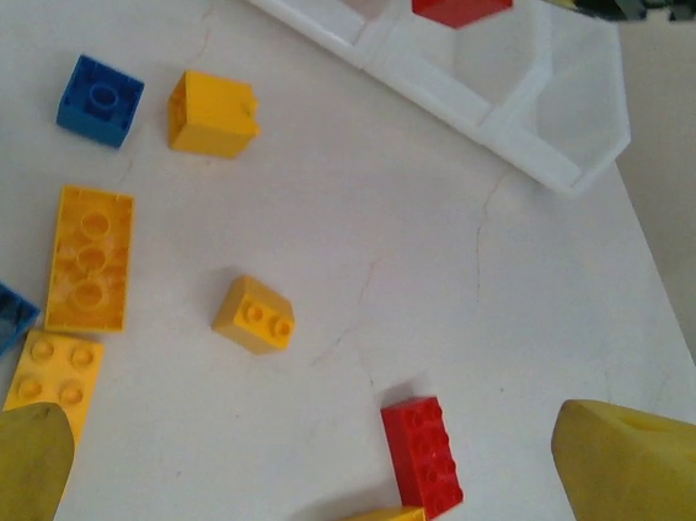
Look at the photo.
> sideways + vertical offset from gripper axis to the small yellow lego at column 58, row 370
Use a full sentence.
To center the small yellow lego at column 58, row 370 on the tool axis, the gripper moves 10.6 centimeters left and 6.3 centimeters down.
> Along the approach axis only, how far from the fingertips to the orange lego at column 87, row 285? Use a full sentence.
The along-axis distance from the fingertips to the orange lego at column 87, row 285 works out to 11.0 centimeters.
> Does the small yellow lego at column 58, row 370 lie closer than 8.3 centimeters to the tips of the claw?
no
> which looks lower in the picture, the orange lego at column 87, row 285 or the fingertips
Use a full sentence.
The fingertips are lower in the picture.
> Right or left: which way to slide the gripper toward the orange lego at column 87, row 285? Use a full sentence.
Relative to my fingers, the orange lego at column 87, row 285 is on my left.
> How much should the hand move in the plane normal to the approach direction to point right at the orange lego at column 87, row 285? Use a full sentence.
The sideways and vertical offset from the gripper's axis to the orange lego at column 87, row 285 is 9.5 centimeters left and 3.3 centimeters down.
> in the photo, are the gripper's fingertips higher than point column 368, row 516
Yes.
